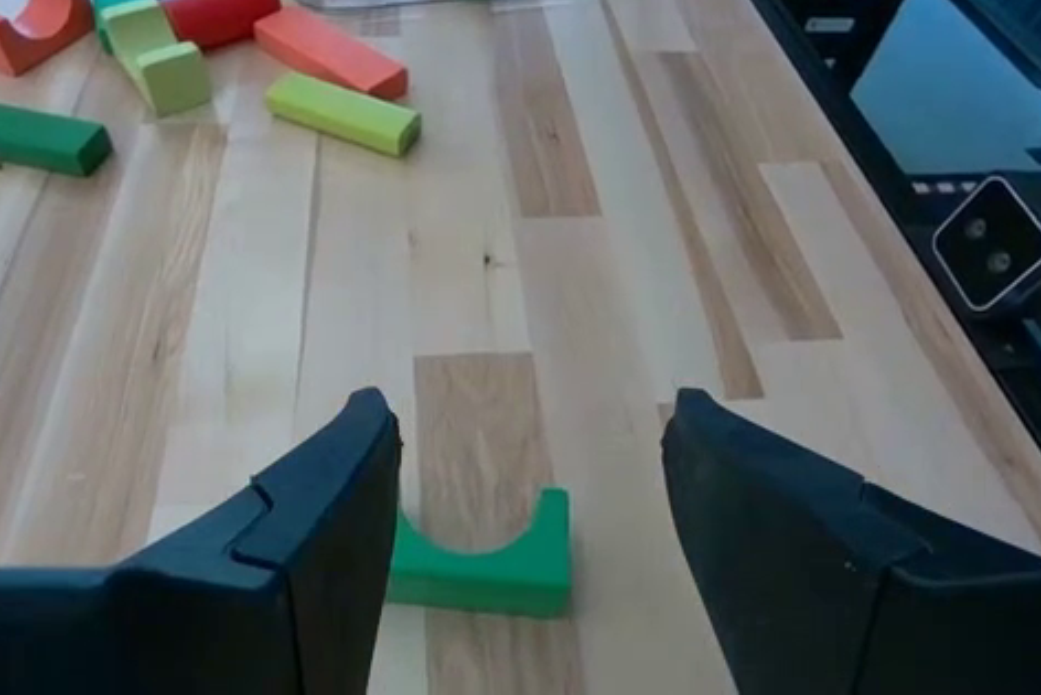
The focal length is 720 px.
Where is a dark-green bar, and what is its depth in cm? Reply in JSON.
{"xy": [23, 135], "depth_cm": 32.3}
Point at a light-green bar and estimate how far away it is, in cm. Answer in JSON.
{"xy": [340, 115], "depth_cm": 34.5}
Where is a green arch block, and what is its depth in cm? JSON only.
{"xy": [479, 561], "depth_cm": 19.8}
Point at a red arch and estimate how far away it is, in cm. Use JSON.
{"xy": [23, 23], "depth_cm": 37.7}
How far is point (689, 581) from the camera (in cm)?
22.6
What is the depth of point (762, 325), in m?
0.294
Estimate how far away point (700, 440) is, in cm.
8.9
